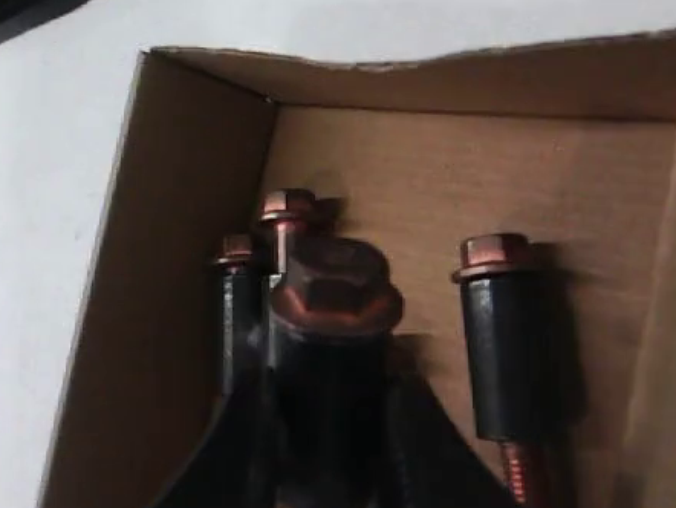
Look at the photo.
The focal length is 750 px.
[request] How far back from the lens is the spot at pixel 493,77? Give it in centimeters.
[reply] I'd say 15.6 cm.
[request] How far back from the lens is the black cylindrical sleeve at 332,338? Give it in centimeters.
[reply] I'd say 10.1 cm.
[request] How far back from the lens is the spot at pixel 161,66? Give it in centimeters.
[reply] I'd say 20.1 cm.
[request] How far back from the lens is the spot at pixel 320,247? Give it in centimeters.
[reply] I'd say 10.7 cm.
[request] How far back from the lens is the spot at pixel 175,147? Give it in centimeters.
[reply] I'd say 20.9 cm.
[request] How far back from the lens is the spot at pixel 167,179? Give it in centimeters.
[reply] I'd say 20.9 cm.
